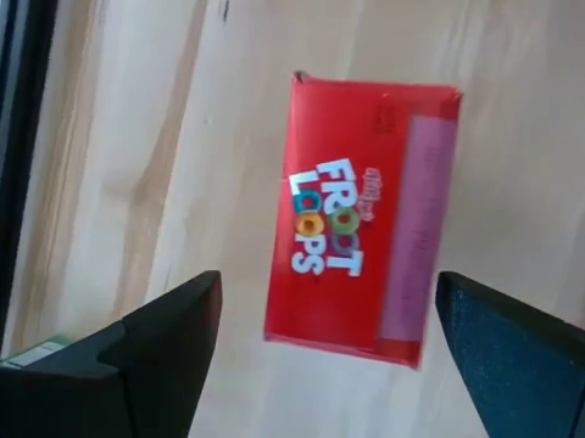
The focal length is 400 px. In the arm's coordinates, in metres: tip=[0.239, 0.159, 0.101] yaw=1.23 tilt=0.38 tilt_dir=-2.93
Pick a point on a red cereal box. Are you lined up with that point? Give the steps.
Red cereal box: at (360, 219)
Spot straight below the gripper: (335, 291)
Error right in the picture ≈ 0.008 m
Error up in the picture ≈ 0.020 m
Picture right, in the arm's axes = (cos(yaw), sin(yaw)) = (cos(1.23), sin(1.23)) = (0.334, 0.942)
Picture up, in the arm's axes = (-sin(yaw), cos(yaw)) = (-0.942, 0.334)
Move = error right × picture right + error up × picture up = 0.008 × (0.334, 0.942) + 0.020 × (-0.942, 0.334) = (-0.016, 0.014) m
New position = tip + move = (0.239, 0.159) + (-0.016, 0.014) = (0.223, 0.173) m
Length of the move = √((-0.016)² + 0.014²) = 0.021 m
Lined up (within 0.02 m)? 0.021 ≥ 0.02, so no
